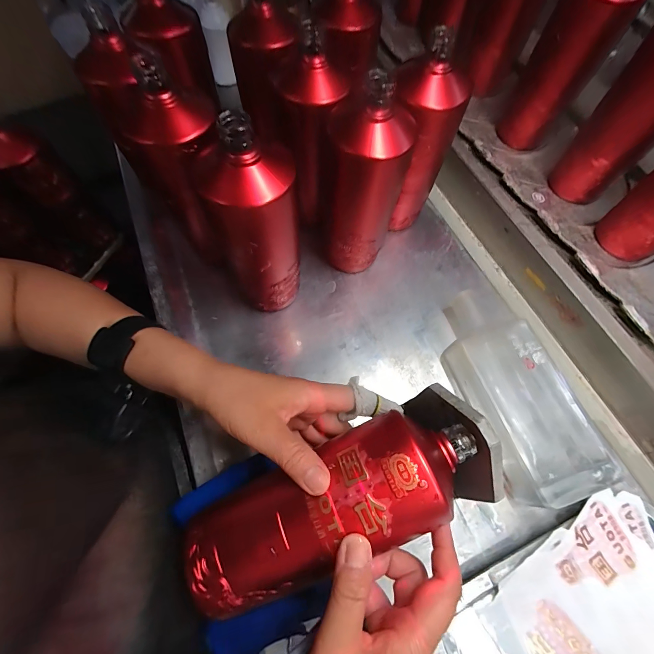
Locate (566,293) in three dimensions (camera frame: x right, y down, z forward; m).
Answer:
(0.290, -0.041, 0.386)

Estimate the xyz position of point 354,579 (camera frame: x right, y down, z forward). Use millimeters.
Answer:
(16, 145, 183)

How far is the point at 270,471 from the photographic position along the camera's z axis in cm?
24.2

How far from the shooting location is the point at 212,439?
12.76 inches

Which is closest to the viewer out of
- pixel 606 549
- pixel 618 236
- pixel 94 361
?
pixel 94 361

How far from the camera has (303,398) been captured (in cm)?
23.9

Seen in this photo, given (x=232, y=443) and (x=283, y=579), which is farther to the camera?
(x=232, y=443)

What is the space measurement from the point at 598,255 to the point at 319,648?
19.90 inches

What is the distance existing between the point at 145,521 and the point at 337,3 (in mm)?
528

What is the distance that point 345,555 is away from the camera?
7.49 inches

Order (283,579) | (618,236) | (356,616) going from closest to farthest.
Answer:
(356,616), (283,579), (618,236)

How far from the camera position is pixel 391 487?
0.198m

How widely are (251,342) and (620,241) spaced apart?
47.3 centimetres

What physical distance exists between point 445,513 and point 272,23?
0.464 meters

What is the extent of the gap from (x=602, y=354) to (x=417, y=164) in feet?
1.012

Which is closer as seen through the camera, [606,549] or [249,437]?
[249,437]

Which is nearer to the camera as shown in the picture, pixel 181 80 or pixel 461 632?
pixel 461 632

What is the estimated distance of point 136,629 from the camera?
21.0 cm

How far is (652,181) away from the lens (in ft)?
1.185

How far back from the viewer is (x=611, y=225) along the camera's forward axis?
0.405m

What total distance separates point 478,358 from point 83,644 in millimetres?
368

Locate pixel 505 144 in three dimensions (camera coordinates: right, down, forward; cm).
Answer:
(28.0, -28.6, 50.0)

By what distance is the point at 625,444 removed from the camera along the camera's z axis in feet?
1.223
